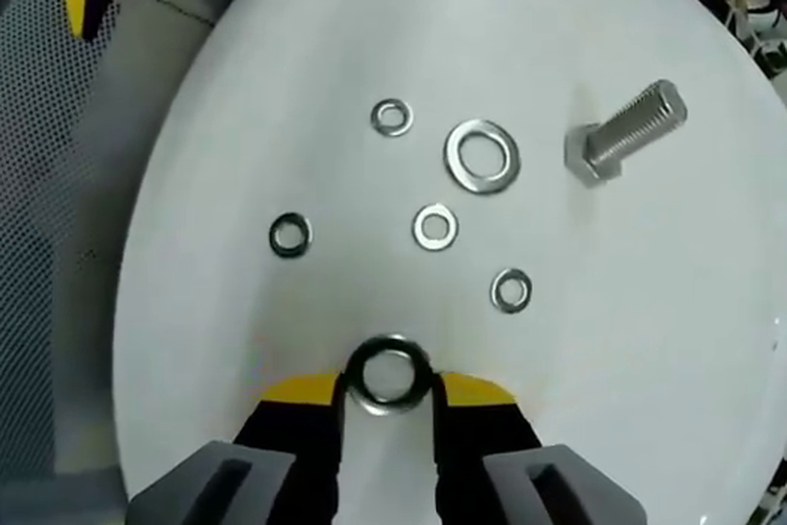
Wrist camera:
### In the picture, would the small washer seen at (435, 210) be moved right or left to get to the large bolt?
right

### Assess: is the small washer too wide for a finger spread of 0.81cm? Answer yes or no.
yes

